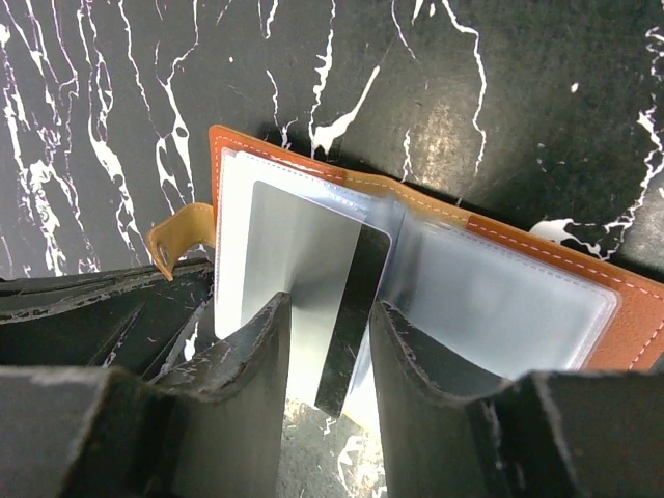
The depth at the point at (x=394, y=242) is five inches.
Looking at the point at (x=56, y=26) and the point at (x=83, y=309), the camera sits closer to the point at (x=83, y=309).
The Euclidean distance from the point at (x=556, y=201) to the point at (x=131, y=86) measures seven inches.
The point at (x=88, y=268) lies at roughly ten inches from the camera.
Comparing the point at (x=131, y=86) and the point at (x=643, y=292), the smaller distance from the camera belongs to the point at (x=643, y=292).
From the lens, the point at (x=556, y=201) is about four inches away.
The direct distance between the point at (x=56, y=26) and the point at (x=394, y=242) works out to eight inches.
